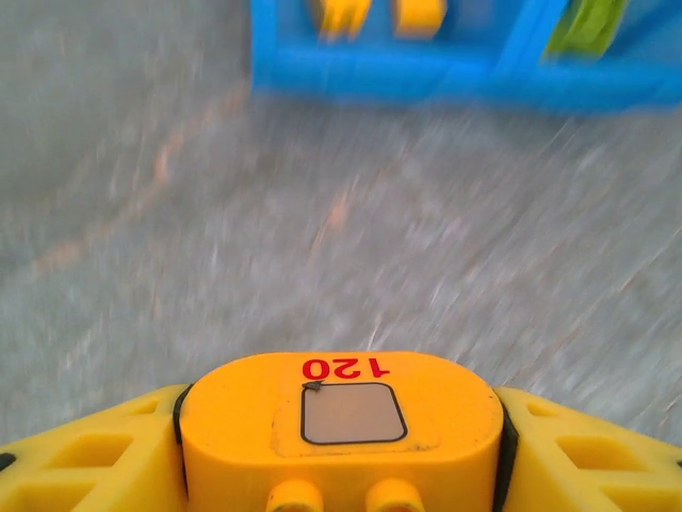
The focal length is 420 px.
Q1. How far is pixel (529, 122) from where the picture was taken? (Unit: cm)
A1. 31.4

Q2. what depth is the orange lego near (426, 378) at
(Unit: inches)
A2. 3.3

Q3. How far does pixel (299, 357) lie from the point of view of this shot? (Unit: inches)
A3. 3.5

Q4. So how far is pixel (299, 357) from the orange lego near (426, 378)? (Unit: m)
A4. 0.026

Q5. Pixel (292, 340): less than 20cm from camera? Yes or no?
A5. no

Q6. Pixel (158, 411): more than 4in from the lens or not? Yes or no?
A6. no

